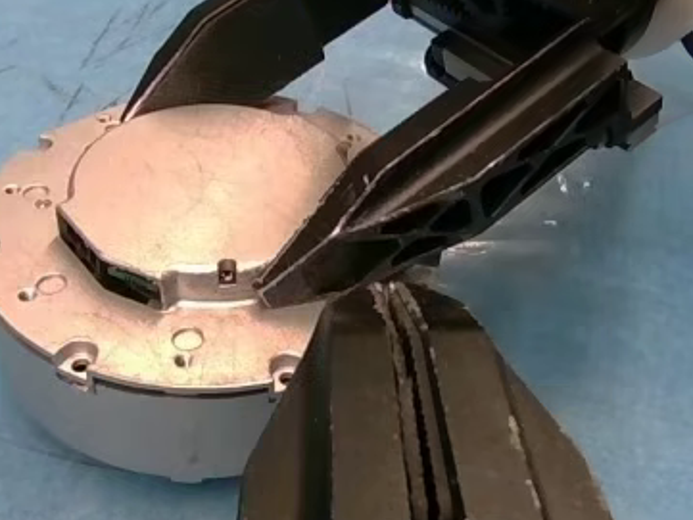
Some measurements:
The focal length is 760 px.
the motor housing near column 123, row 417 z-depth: 12.9 cm
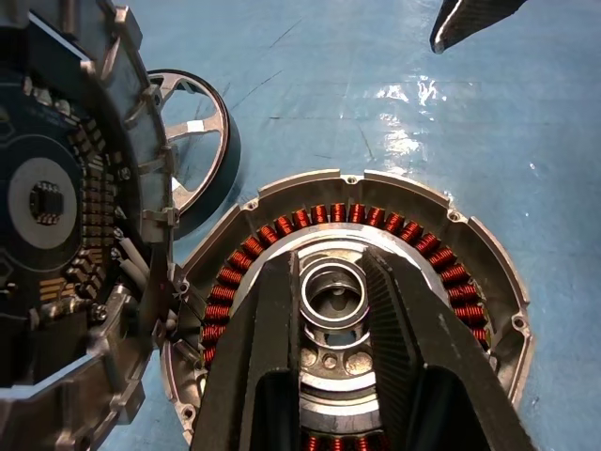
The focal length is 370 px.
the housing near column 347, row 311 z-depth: 10.4 cm
